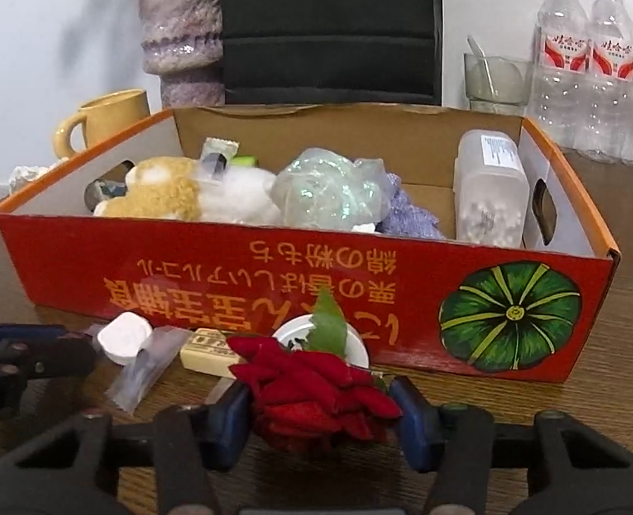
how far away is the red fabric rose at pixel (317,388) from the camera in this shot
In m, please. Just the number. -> 0.115
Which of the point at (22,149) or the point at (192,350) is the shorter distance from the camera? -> point at (192,350)
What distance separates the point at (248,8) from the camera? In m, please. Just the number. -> 0.457
